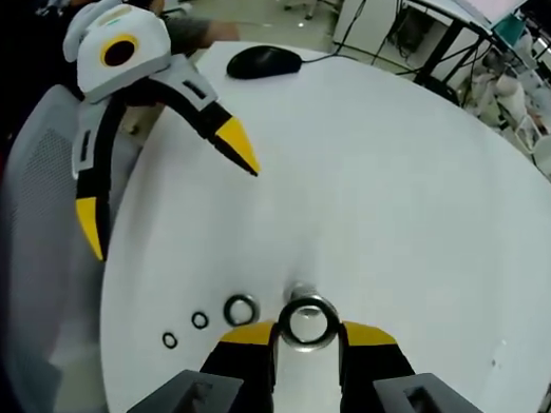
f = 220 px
the depth at the washer near [284, 322]?
(A) 314 millimeters
(B) 75 millimeters
(C) 195 millimeters
(D) 121 millimeters

D

the depth at the computer mouse near [263, 62]?
(A) 274 millimeters
(B) 406 millimeters
(C) 185 millimeters

A

the depth at point [234, 319]?
(A) 366 millimeters
(B) 196 millimeters

B

the depth at point [414, 62]?
(A) 1459 millimeters
(B) 2765 millimeters

A

